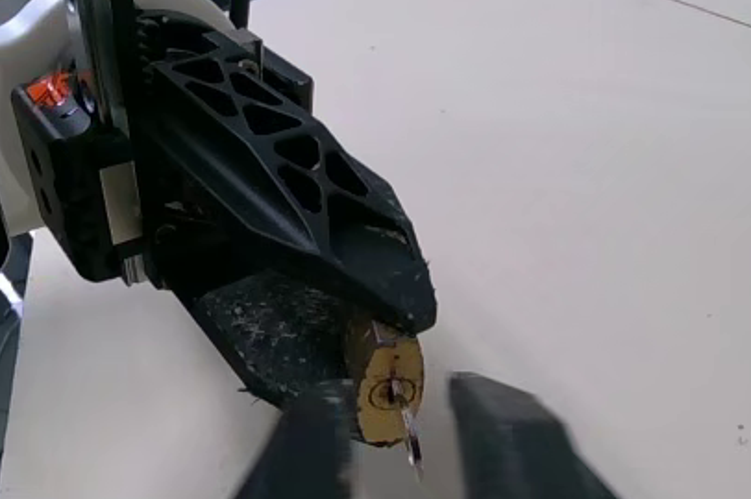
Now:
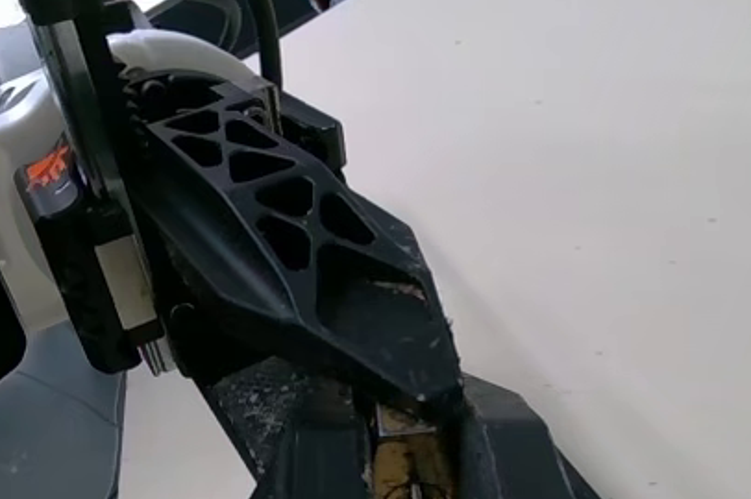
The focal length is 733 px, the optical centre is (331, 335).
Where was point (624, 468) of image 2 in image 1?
hidden
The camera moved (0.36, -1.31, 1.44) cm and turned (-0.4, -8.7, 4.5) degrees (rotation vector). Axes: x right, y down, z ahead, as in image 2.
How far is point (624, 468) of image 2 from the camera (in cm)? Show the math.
Match in image 1: hidden, so can't triangulate
Depth by eye ≈ 18.4 cm
